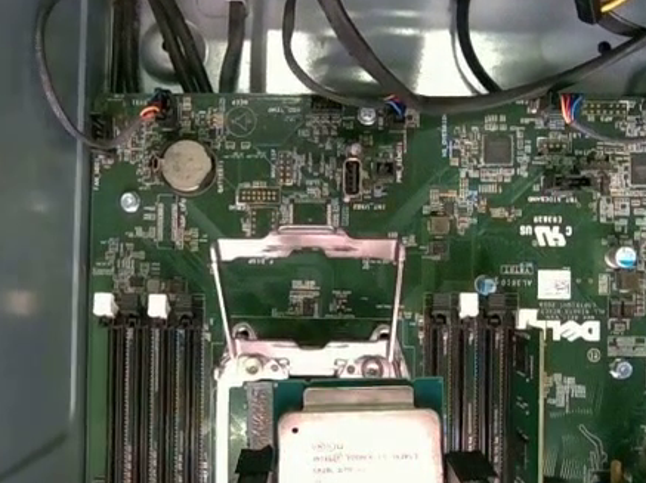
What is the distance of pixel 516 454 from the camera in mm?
214

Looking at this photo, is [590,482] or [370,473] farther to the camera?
[590,482]

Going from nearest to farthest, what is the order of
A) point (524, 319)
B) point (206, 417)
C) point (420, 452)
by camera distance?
point (420, 452)
point (524, 319)
point (206, 417)

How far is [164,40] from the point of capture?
24.6 centimetres

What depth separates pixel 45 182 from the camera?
0.675 ft

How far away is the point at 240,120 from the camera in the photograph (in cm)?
23.5

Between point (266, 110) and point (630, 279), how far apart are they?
15.7 cm

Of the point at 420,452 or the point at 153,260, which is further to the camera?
the point at 153,260

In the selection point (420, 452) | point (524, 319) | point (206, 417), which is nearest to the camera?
point (420, 452)

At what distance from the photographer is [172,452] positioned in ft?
0.75

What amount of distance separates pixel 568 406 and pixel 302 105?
6.26 inches

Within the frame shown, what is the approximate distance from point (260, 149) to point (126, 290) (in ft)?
0.26

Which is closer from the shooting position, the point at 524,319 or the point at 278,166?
the point at 524,319

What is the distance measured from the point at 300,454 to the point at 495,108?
156 mm

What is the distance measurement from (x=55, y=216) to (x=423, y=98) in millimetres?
143

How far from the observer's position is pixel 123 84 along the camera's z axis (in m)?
0.25

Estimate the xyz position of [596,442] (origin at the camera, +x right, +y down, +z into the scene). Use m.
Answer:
(0.107, 0.079, 0.226)

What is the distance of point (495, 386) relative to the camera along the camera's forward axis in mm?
224

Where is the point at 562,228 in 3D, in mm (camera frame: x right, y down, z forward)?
(94, -5, 229)

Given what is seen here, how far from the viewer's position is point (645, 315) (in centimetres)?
22.7

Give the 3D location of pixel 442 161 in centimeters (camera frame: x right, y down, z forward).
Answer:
(4.7, -3.2, 23.2)

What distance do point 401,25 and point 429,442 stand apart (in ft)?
0.57

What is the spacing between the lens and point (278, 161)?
0.23 metres
